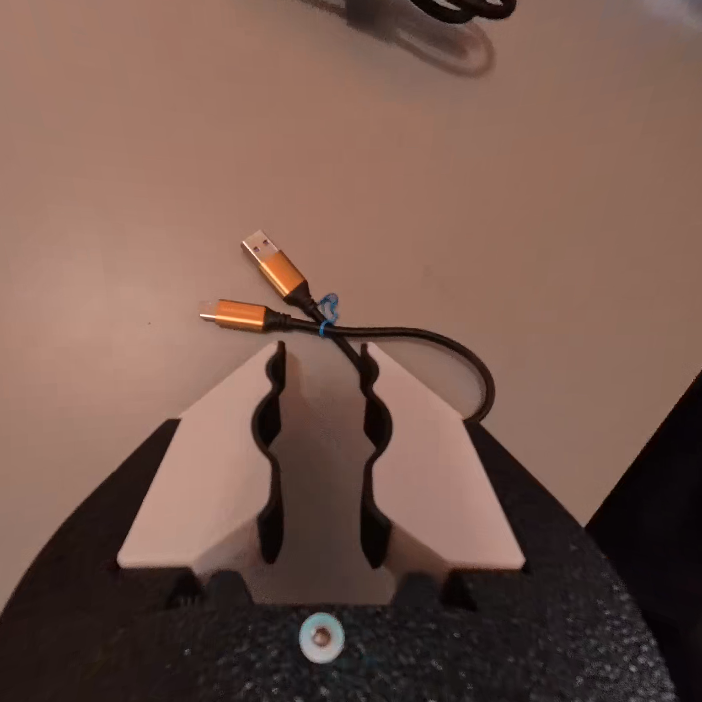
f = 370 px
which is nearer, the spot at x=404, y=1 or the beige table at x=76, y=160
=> The beige table at x=76, y=160
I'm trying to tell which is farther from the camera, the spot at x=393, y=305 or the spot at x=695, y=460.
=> The spot at x=695, y=460
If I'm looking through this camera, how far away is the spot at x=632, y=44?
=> 23.8cm
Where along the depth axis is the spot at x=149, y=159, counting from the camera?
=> 15.9cm
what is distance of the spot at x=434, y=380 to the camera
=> 19.4cm
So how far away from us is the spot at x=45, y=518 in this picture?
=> 13.8cm
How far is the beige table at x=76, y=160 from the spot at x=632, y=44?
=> 29.8cm
